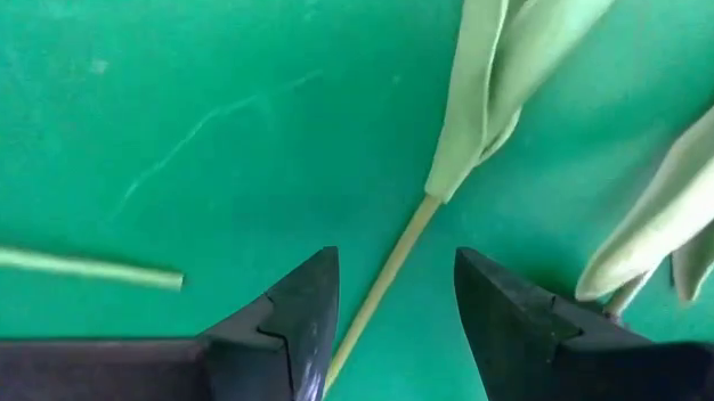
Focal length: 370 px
**Question:** Give the depth of the spot at pixel (240, 242) relative to the camera. (in cm) Return JSON.
**Answer:** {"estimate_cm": 12.1}

**Question:** At what distance from the camera does the pale stem seen at (382, 284) appear, in cm? Return JSON.
**Answer:** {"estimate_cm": 12.6}

